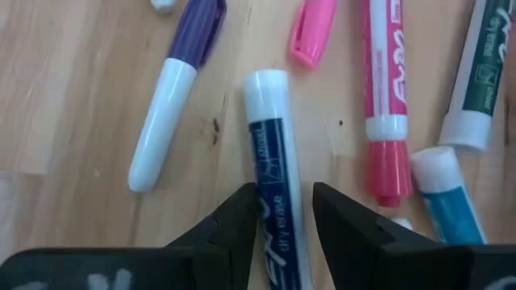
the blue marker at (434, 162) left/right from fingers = 6.4 cm right
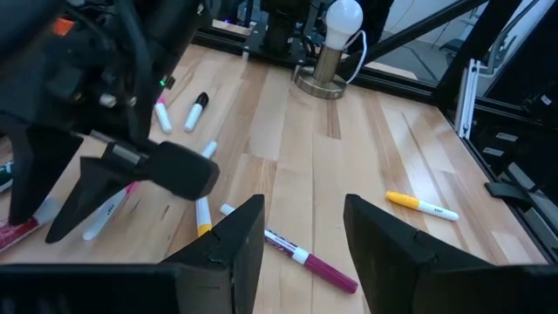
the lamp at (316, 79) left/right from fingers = 5.4 cm right
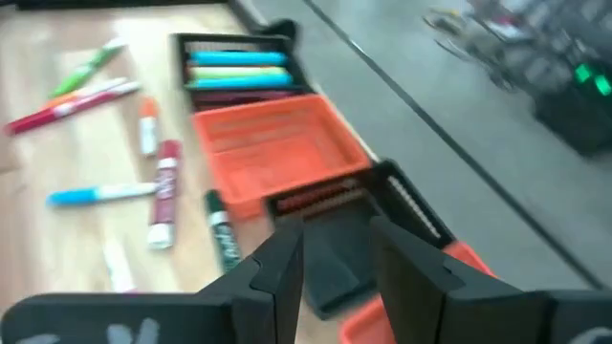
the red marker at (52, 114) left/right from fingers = 28.5 cm left
